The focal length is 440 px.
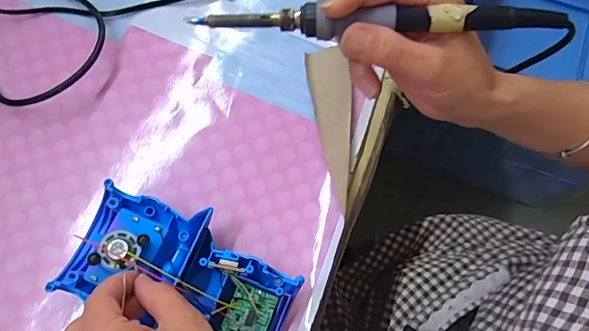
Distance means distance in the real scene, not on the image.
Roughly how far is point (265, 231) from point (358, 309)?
0.22 meters

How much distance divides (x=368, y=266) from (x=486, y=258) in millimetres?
125

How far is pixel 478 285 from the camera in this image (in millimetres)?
409

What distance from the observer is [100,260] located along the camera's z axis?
0.29 metres

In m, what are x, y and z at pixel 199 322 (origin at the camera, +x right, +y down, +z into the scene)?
(-0.052, 0.086, 0.238)

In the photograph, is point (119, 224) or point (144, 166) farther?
point (144, 166)

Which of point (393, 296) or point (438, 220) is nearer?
point (393, 296)

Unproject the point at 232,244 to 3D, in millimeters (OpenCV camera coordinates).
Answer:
(-47, 61, 333)

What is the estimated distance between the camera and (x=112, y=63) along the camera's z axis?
0.38 m

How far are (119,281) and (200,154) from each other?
0.406ft

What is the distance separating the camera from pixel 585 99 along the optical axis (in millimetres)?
314

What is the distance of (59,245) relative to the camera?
0.33 metres

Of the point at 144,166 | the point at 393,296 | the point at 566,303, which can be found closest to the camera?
the point at 566,303

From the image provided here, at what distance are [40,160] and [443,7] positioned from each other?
31.4 centimetres

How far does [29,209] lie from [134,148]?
91 mm

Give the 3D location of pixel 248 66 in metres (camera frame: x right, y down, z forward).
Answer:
(-0.040, -0.085, 0.379)

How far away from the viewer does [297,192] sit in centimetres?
34.7

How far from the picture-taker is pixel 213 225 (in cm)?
33.6

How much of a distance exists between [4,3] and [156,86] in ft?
0.52

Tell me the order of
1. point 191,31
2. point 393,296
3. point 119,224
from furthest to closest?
1. point 393,296
2. point 191,31
3. point 119,224

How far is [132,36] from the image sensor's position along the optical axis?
38.8cm

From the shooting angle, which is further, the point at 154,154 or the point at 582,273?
the point at 154,154

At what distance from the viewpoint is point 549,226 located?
1102 mm
